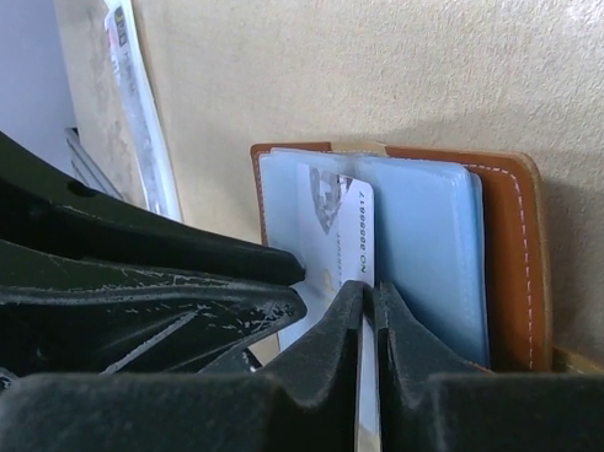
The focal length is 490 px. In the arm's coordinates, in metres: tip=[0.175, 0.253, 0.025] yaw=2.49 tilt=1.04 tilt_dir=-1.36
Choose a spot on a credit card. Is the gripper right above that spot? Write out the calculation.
Credit card: pixel (340, 232)
Going straight down, the gripper lands at: (406, 278)
Offset right in the picture: about -0.012 m
Offset up in the picture: about 0.016 m
Picture right, in the arm's axes = (cos(yaw), sin(yaw)) = (cos(2.49), sin(2.49)) = (-0.795, 0.606)
Picture up, in the arm's axes = (-sin(yaw), cos(yaw)) = (-0.606, -0.795)
Move = offset right * picture right + offset up * picture up = -0.012 * (-0.795, 0.606) + 0.016 * (-0.606, -0.795) = (0.000, -0.020) m
New position = tip + move = (0.175, 0.253) + (0.000, -0.020) = (0.175, 0.233) m
Length of the move = sqrt(0.000^2 + (-0.020)^2) = 0.02000 m
Lined up (within 0.02 m)? 0.02000 >= 0.02, so no
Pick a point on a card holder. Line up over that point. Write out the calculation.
Card holder: pixel (432, 245)
Going straight down, the gripper lands at: (406, 278)
Offset right in the picture: about 0.032 m
Offset up in the picture: about 0.023 m
Picture right, in the arm's axes = (cos(yaw), sin(yaw)) = (cos(2.49), sin(2.49)) = (-0.795, 0.606)
Picture up, in the arm's axes = (-sin(yaw), cos(yaw)) = (-0.606, -0.795)
Move = offset right * picture right + offset up * picture up = 0.032 * (-0.795, 0.606) + 0.023 * (-0.606, -0.795) = (-0.039, 0.001) m
New position = tip + move = (0.175, 0.253) + (-0.039, 0.001) = (0.136, 0.254) m
Length of the move = sqrt((-0.039)^2 + 0.001^2) = 0.039 m
Lined up before moving (within 0.02 m)? 0.039 >= 0.02, so no
